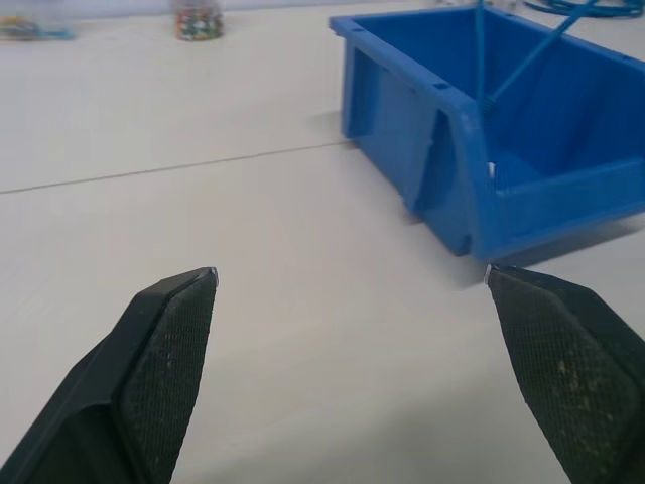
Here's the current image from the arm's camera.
> Tell me the distance from the viewpoint to pixel (620,185).
[A] 27.3 inches
[B] 7.9 inches
[C] 14.7 inches
[D] 50.7 inches
B
> Tell me the distance from the viewpoint to pixel (551,207).
[A] 12.1 inches
[B] 2.8 inches
[C] 7.4 inches
[D] 4.6 inches
C
> Tell me the distance from the viewpoint to pixel (494,232).
[A] 3.8 inches
[B] 24.3 inches
[C] 13.1 inches
[D] 7.1 inches
D
> Tell me the distance from the viewpoint to pixel (291,179).
[A] 6.0 inches
[B] 10.8 inches
[C] 3.3 inches
B
